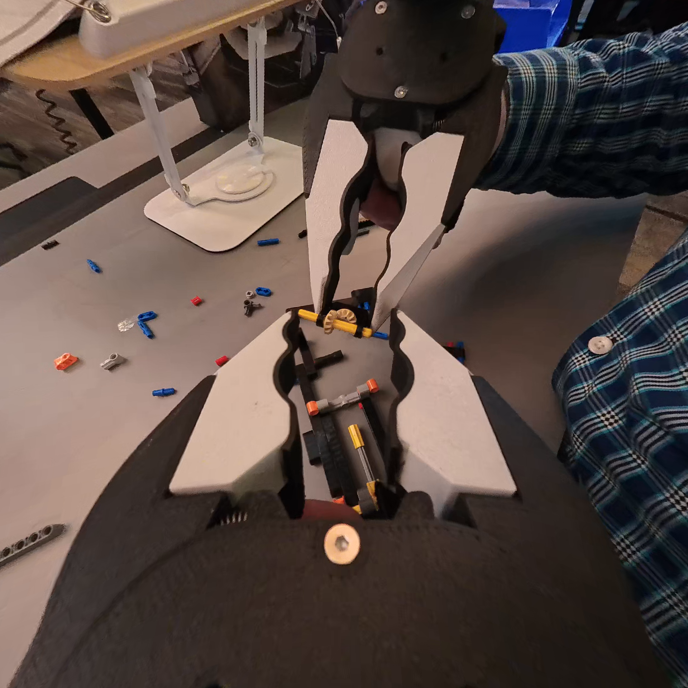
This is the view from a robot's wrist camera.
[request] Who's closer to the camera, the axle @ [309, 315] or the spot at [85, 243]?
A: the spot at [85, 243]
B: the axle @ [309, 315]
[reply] B: the axle @ [309, 315]
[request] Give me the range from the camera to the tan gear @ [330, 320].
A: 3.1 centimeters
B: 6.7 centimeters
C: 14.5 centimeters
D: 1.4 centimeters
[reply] C: 14.5 centimeters
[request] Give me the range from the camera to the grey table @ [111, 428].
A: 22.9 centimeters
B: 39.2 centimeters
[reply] A: 22.9 centimeters
